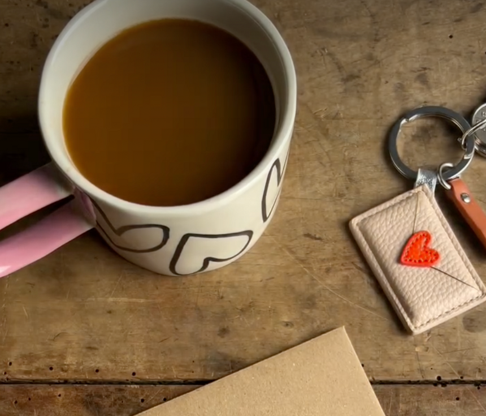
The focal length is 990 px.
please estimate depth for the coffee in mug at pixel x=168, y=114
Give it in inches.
12.7 in
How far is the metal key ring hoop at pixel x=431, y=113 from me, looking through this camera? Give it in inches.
15.1 in
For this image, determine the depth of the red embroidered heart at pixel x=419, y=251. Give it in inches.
14.5 in
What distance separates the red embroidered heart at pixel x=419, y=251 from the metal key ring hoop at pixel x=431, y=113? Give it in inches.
2.2 in
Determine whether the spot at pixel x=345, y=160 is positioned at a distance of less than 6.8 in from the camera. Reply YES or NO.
NO
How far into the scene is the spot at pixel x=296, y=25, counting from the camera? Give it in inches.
15.6 in
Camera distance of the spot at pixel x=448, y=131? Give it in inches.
15.1 in
